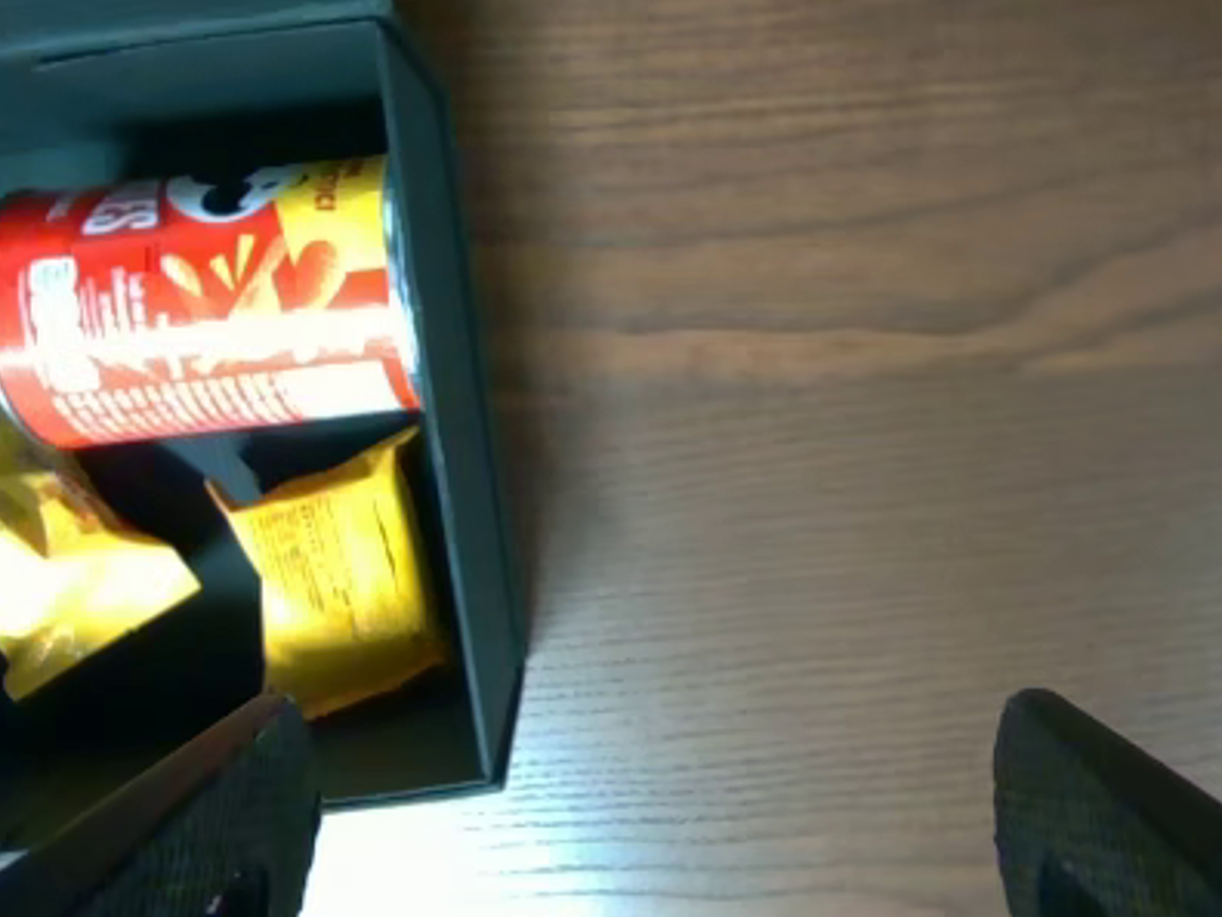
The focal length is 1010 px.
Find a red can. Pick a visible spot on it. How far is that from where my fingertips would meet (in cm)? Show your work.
Where the fingertips would meet: pixel (637, 770), depth ≈ 9.5 cm
Red can: pixel (186, 301), depth ≈ 23.1 cm
Ahead = object depth − fingertip depth = 23.1 − 9.5 = 13.6 cm
Right of the fingertips ≈ -10.5 cm
Down from the fingertips ≈ -5.8 cm
Distance = √(ahead² + right² + down²) = √(13.6² + (-10.5)² + (-5.8)²) = 18.1 cm
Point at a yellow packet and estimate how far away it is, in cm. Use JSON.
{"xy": [63, 578], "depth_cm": 26.8}
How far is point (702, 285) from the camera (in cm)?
30.8
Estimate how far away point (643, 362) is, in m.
0.309
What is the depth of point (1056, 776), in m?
0.079
